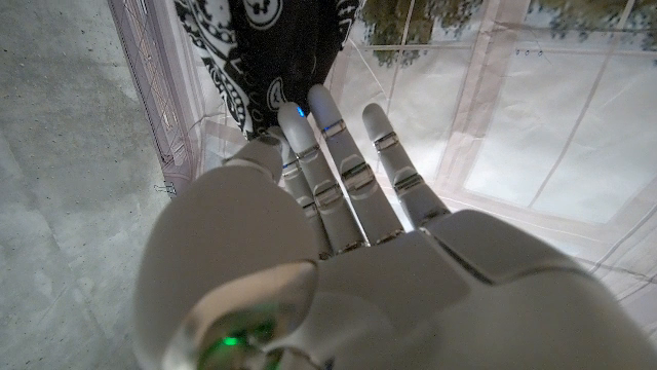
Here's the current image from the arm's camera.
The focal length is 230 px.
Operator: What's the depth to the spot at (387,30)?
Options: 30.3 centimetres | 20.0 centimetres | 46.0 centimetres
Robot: 30.3 centimetres
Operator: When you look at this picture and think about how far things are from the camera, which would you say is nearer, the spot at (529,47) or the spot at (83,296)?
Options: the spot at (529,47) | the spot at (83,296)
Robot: the spot at (529,47)
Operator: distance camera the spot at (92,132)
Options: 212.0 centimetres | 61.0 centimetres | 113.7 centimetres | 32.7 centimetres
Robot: 61.0 centimetres
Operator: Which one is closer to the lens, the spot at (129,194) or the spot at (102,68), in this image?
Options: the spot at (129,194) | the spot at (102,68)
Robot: the spot at (102,68)
